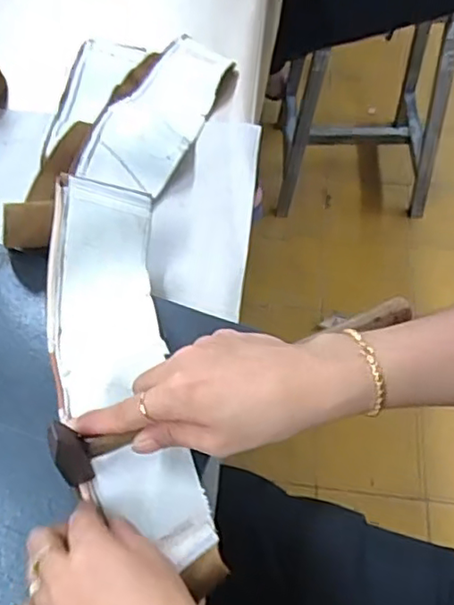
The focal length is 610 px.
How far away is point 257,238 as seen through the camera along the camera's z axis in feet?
4.808

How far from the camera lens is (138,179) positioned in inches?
22.31

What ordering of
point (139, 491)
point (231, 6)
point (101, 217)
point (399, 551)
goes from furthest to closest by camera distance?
point (231, 6)
point (399, 551)
point (101, 217)
point (139, 491)

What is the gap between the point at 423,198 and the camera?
4.807 ft

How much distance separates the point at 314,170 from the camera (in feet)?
4.962

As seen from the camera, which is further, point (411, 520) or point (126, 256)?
point (411, 520)

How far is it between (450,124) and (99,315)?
145.9cm

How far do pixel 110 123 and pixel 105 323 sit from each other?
21.8 cm

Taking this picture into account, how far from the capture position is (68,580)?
0.298 metres

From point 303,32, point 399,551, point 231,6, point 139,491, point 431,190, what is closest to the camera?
point 139,491

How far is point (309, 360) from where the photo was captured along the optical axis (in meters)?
0.349

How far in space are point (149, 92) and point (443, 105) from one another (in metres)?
0.854

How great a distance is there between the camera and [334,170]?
151.8 cm

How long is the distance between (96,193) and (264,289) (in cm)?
94.1

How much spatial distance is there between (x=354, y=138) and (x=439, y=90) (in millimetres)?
290

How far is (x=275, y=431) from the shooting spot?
1.124ft

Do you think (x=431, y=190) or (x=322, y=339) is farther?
(x=431, y=190)

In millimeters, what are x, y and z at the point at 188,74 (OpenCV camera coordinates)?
(-41, -234, 644)

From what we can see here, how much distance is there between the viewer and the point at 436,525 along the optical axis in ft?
3.713

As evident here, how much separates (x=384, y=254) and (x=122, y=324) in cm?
113.0

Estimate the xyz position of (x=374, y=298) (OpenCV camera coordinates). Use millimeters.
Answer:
(340, -6, 1459)

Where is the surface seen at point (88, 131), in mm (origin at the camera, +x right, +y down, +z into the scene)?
(-132, -162, 583)

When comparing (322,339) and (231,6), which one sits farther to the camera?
(231,6)
